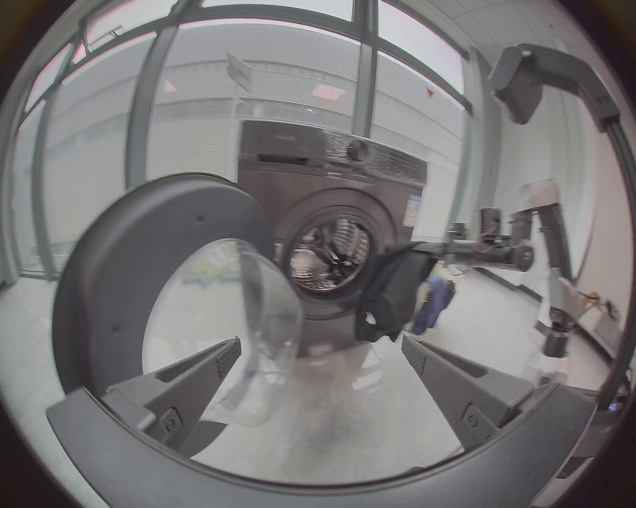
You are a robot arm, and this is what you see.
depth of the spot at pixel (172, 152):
77.2 cm
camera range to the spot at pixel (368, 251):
61.1 cm
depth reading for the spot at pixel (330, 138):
37.3 cm
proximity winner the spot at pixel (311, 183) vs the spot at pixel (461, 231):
The spot at pixel (461, 231)
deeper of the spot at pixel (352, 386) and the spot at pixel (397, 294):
The spot at pixel (352, 386)
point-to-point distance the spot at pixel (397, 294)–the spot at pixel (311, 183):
33.3 cm
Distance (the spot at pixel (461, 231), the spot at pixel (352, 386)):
65.4 cm
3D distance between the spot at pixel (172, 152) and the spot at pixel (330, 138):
107.9 cm
